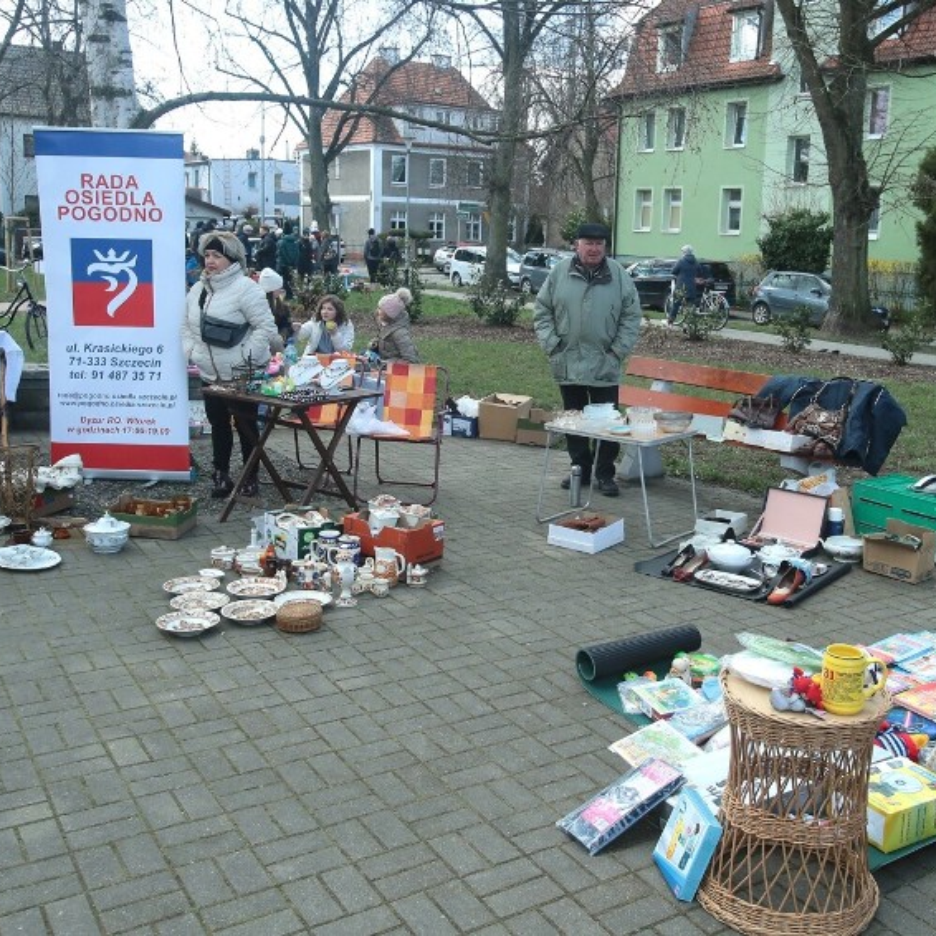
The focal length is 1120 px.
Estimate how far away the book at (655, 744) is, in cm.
405.5
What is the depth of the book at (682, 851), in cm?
329.9
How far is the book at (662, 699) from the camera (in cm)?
446.5
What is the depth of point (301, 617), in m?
5.270
